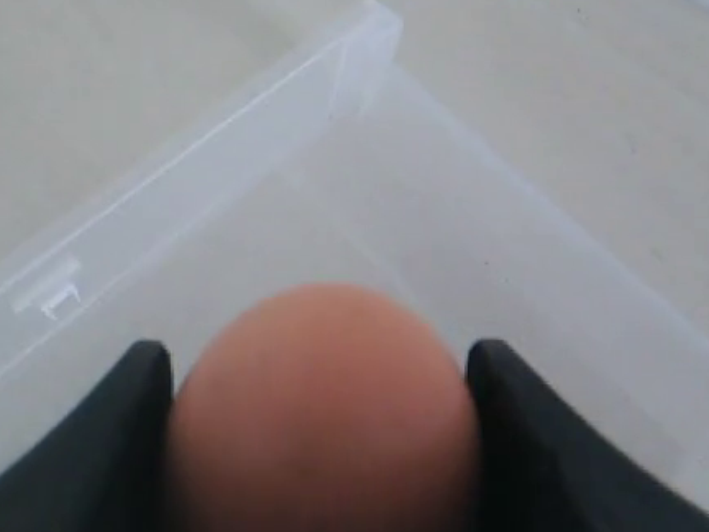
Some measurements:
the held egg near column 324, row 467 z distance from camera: 0.095m
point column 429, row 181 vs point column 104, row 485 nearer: point column 104, row 485
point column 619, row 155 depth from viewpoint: 0.400m
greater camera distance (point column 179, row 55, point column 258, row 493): point column 179, row 55
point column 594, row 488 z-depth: 0.084m
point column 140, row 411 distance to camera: 0.100m
